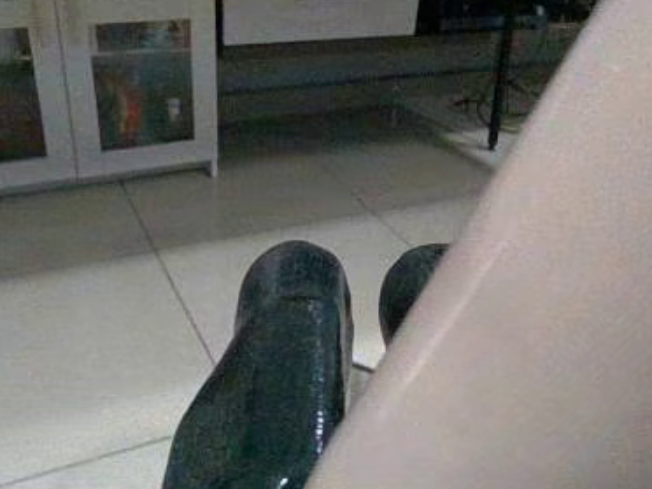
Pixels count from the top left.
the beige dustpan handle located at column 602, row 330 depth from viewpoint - 55 millimetres
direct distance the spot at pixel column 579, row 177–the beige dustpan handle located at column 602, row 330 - 12 millimetres
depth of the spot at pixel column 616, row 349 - 55 millimetres
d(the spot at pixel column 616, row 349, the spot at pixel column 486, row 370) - 11 millimetres
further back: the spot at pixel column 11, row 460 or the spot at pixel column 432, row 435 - the spot at pixel column 11, row 460
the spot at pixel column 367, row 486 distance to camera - 68 millimetres
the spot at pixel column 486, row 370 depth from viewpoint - 62 millimetres
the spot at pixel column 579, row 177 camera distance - 53 millimetres
